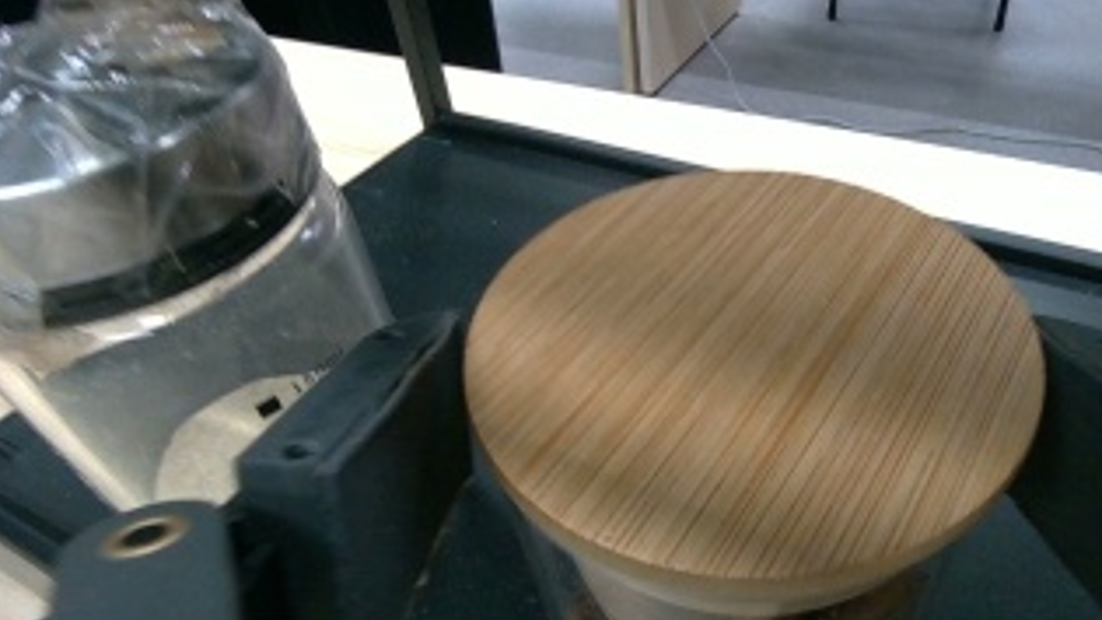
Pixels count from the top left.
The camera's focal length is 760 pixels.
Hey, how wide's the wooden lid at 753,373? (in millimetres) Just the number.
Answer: 52
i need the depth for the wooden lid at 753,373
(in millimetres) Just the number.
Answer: 71
